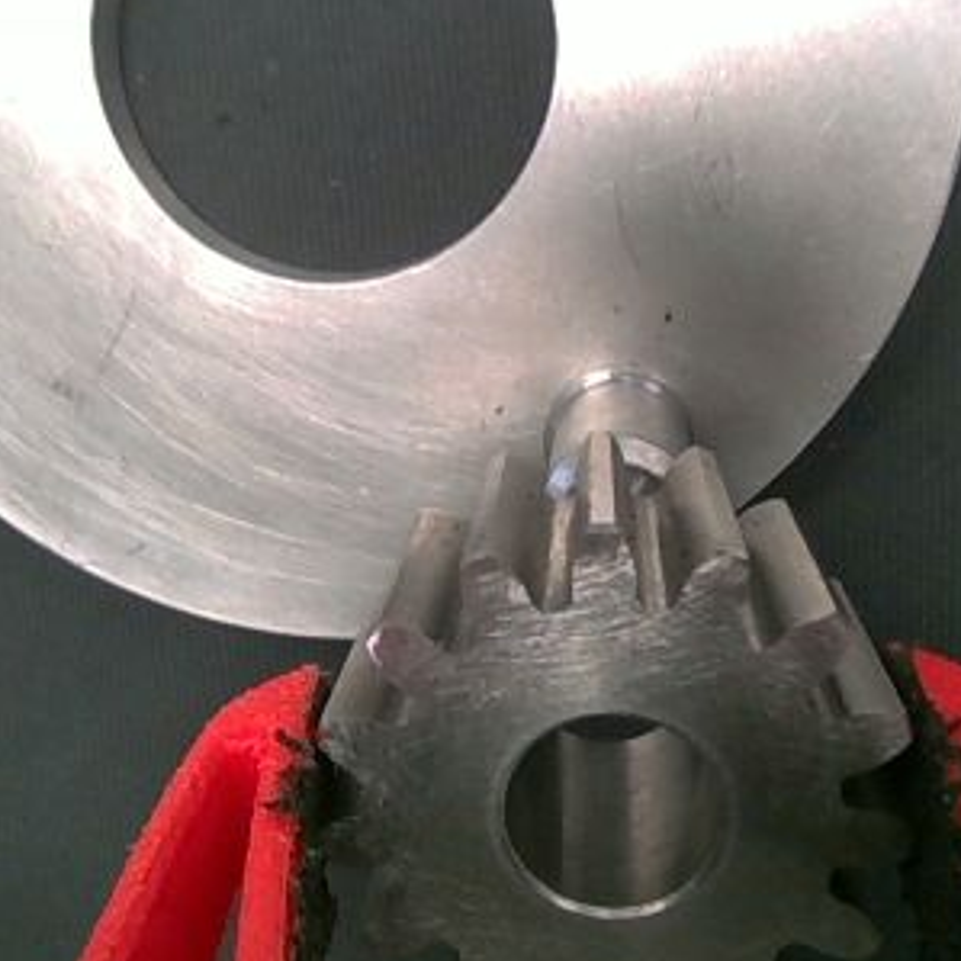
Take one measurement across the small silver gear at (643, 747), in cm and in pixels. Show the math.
Actual span ≈ 3.9 cm
Endpoints: (341, 838), (886, 674)
Apparent span = √((886 - 341)² + (838 - 674)²) = 569 px
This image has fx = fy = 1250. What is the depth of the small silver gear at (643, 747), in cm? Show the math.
Depth = focal length × actual span / apparent span = 1250 × 3.9 / 569 = 8.6 cm
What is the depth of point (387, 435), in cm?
14.0
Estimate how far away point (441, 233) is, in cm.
13.9
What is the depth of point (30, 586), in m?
0.156
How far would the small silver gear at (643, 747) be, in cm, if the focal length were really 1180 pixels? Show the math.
Depth = focal length × actual span / apparent span = 1180 × 3.9 / 569 = 8.1 cm
